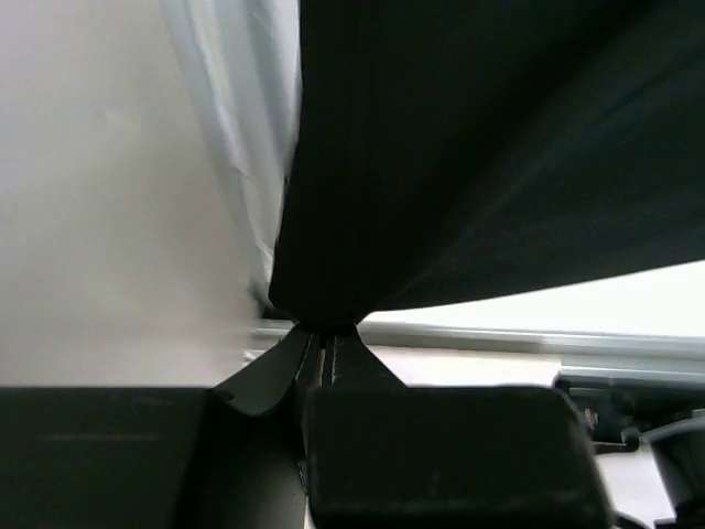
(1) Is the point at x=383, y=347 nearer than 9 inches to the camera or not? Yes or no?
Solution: No
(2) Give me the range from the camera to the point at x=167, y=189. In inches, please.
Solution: Close to 8.6 inches.
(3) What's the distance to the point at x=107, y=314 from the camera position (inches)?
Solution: 7.4 inches.
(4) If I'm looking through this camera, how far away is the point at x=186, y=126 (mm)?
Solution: The point at x=186, y=126 sits about 227 millimeters away.
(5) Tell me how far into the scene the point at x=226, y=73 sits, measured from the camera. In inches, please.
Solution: Its depth is about 8.4 inches.
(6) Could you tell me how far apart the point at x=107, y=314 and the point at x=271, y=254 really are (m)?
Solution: Looks like 0.142 meters.
